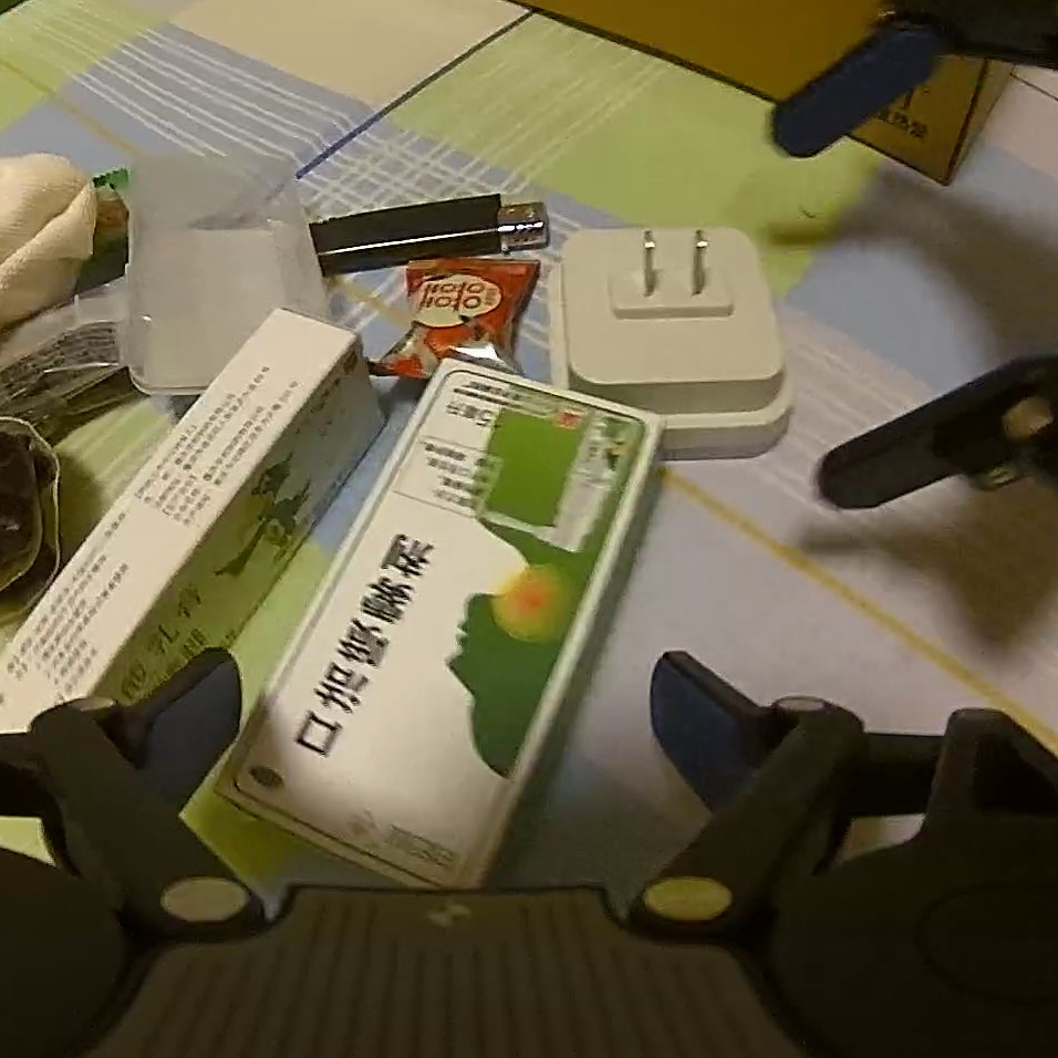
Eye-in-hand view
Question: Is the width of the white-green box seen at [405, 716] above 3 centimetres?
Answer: yes

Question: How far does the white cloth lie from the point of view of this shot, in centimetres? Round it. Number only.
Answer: 23

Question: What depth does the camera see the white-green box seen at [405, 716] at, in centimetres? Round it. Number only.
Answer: 16

